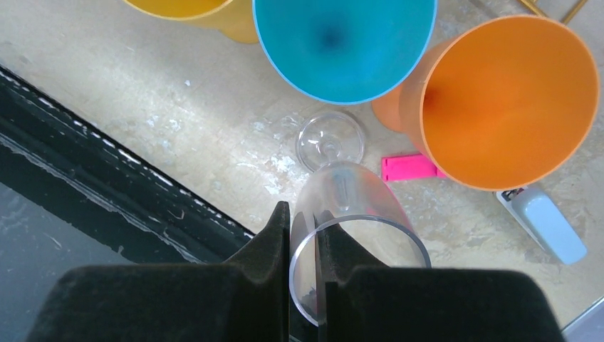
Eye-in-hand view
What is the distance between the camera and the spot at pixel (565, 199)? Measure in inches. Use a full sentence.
Relative to the camera, the spot at pixel (565, 199) sits at a depth of 13.1 inches.
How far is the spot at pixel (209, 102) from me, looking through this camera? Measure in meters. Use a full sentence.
The spot at pixel (209, 102) is at a depth of 0.311 meters.
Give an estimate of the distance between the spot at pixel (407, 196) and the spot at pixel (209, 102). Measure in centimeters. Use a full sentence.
The real-world distance between the spot at pixel (407, 196) and the spot at pixel (209, 102) is approximately 22.9 centimeters.
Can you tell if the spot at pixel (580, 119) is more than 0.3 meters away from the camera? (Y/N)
N
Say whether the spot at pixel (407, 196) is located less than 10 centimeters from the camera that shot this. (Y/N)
N
